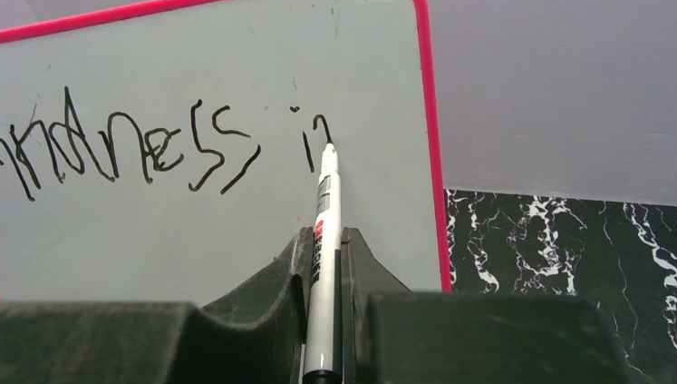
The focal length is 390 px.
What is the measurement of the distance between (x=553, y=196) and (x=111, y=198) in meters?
0.607

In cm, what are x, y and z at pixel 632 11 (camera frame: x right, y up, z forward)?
(34.5, 21.2, 44.6)

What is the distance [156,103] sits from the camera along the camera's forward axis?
0.206m

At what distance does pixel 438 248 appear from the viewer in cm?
22.9

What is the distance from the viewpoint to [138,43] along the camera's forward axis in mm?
195

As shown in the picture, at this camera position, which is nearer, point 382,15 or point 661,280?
point 382,15

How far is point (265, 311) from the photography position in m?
0.072

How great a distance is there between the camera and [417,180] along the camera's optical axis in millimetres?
214

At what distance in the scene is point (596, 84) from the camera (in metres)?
0.505

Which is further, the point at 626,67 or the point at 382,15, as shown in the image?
the point at 626,67

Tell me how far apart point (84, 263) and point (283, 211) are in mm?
134

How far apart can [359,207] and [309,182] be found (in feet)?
0.103

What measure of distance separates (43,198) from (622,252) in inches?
24.62

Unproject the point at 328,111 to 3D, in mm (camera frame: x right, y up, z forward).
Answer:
(-5, 41, 202)

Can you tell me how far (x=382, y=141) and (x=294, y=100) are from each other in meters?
0.050

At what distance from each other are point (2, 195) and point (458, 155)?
0.563 metres

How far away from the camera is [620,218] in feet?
1.822

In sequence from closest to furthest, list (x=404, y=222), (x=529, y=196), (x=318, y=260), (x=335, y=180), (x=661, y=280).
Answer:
(x=318, y=260) < (x=335, y=180) < (x=404, y=222) < (x=661, y=280) < (x=529, y=196)

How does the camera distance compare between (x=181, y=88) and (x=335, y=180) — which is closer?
(x=335, y=180)

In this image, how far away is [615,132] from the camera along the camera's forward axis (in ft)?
1.744

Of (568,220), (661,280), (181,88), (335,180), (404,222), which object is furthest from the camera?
(568,220)

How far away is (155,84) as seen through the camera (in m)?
0.202

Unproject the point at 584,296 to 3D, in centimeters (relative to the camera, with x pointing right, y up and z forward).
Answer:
(30.5, -12.9, 47.6)
